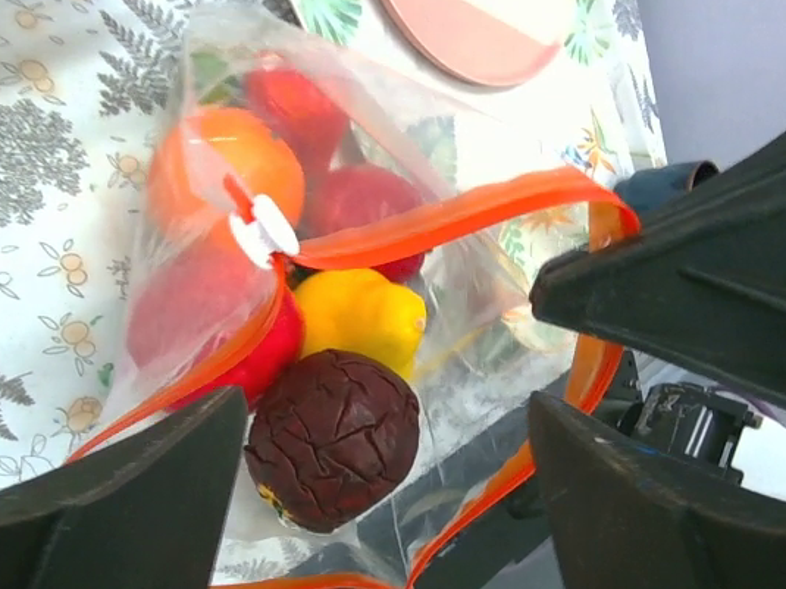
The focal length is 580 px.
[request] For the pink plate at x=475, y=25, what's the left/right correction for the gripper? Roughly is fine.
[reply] 6 centimeters right
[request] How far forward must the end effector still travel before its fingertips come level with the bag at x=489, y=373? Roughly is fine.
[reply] 20 centimeters
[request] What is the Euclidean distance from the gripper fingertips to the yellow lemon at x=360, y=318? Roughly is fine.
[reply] 11 centimeters
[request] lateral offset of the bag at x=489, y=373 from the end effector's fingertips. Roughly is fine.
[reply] 8 centimeters right
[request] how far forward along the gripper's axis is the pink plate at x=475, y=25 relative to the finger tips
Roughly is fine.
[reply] 36 centimeters
